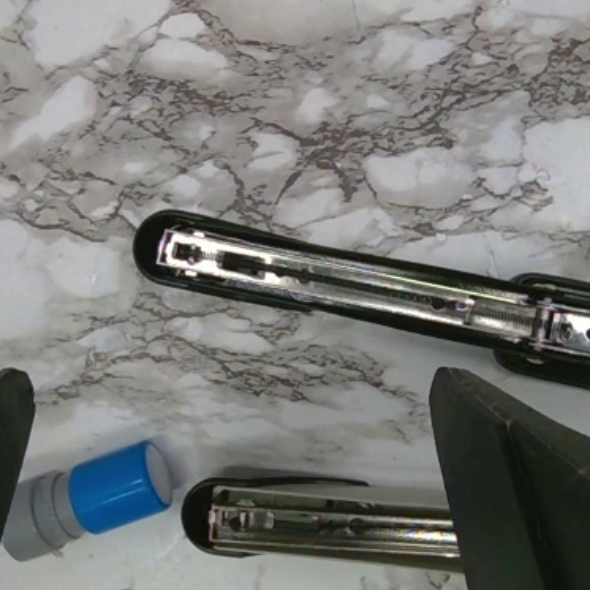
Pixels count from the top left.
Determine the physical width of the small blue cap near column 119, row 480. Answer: 2.5cm
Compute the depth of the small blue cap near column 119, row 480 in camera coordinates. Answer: 24.7cm
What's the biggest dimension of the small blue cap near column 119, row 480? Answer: 3.6cm
